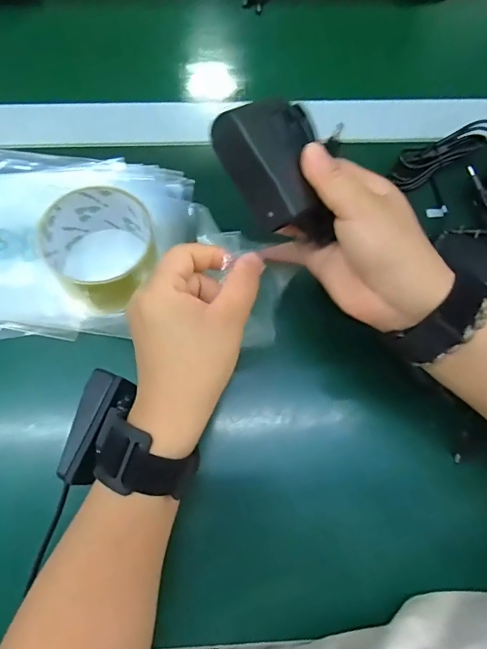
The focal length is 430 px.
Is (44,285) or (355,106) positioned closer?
(44,285)

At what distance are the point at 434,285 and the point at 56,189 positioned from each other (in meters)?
0.32

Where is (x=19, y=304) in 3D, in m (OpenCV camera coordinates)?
(-0.182, -0.016, 0.339)

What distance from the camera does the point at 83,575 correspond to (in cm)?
23.1

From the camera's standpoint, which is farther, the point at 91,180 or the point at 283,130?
the point at 91,180

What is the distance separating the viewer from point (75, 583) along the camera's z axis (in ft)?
0.76

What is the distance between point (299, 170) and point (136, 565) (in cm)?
24.5

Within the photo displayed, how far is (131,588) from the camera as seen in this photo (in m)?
0.24

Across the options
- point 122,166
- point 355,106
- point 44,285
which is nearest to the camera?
point 44,285

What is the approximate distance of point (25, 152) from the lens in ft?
1.26

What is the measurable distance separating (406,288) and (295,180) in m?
0.09

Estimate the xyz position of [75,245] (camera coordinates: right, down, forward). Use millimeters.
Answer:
(-142, -67, 354)

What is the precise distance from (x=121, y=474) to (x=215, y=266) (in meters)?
0.13

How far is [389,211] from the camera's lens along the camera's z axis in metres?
0.24

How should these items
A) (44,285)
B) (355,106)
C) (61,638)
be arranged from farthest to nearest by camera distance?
(355,106)
(44,285)
(61,638)

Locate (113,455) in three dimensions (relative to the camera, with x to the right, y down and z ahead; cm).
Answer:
(-7.0, 7.0, 23.0)

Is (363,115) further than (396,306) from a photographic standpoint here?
Yes

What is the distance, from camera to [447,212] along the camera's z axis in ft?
1.29

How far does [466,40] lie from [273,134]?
3.389 feet

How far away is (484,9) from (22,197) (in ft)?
3.45

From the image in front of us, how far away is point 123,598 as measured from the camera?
23.6 cm

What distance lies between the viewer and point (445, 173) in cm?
40.4

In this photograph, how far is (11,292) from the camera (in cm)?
34.1
